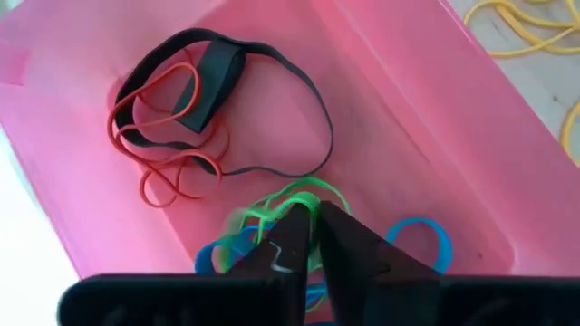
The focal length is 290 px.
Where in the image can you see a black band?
[209, 82]

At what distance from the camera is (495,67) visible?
17.0 cm

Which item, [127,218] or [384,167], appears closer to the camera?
[384,167]

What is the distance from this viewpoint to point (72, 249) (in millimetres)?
205

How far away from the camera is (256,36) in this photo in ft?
0.634

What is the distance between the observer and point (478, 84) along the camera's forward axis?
0.560 feet

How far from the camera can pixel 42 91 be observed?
214 millimetres

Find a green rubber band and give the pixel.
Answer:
(273, 213)

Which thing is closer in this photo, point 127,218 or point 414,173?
point 414,173

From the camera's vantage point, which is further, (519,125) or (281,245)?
(519,125)

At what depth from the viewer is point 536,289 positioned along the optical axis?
36 mm

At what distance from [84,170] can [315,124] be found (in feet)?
0.541

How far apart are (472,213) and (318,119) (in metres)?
0.105

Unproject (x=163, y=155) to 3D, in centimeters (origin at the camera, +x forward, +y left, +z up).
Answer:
(19.6, 8.6, 0.7)

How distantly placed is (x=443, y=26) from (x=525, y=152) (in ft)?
0.287

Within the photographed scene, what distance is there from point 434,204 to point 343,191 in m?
0.053

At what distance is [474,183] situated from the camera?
16.8 cm

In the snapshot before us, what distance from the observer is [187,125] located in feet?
0.581

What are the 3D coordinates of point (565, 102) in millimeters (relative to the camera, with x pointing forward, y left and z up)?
(163, -154, 35)
